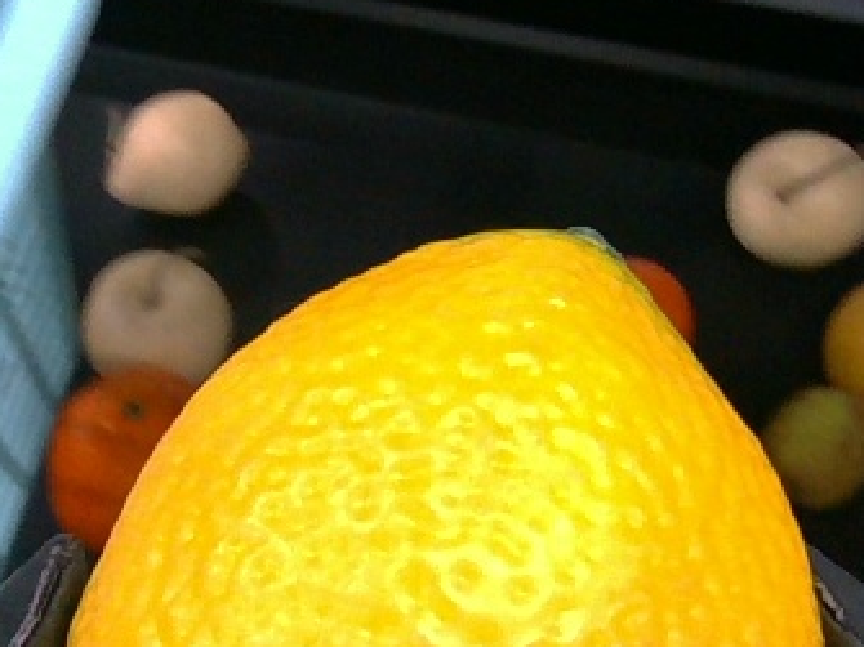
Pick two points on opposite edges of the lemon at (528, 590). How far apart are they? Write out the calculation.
True size ~ 5.7 cm
Opposite edges: (86, 590), (813, 590)
Size in the image = 813 - 86 = 727 px
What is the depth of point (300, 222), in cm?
69.0
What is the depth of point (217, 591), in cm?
6.9
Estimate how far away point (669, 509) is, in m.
0.071
